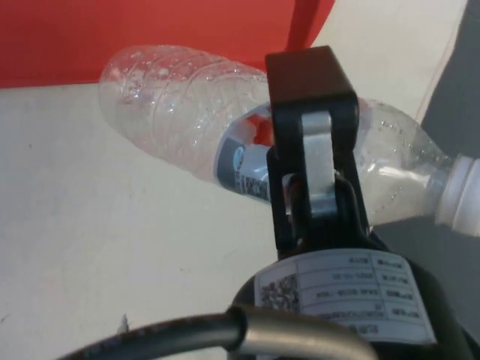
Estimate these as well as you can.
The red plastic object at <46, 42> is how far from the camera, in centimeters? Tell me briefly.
Roughly 40.4 centimetres.
